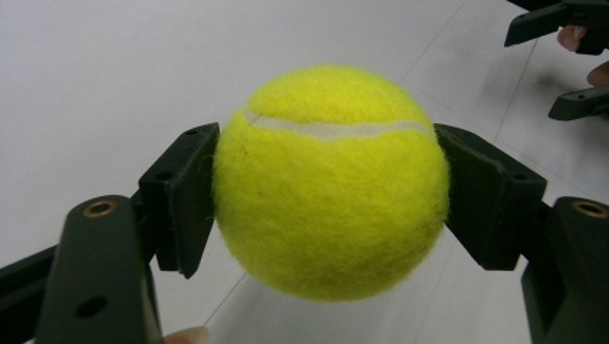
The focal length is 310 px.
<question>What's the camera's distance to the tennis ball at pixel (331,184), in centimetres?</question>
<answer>5.9 centimeters</answer>
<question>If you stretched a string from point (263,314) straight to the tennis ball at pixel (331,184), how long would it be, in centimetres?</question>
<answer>12.0 centimeters</answer>
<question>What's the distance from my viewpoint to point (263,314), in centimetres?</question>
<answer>15.4 centimeters</answer>
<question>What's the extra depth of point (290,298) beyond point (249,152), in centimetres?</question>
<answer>9.6 centimeters</answer>
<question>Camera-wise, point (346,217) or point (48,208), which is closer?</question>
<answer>point (346,217)</answer>
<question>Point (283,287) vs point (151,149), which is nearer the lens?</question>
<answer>point (283,287)</answer>
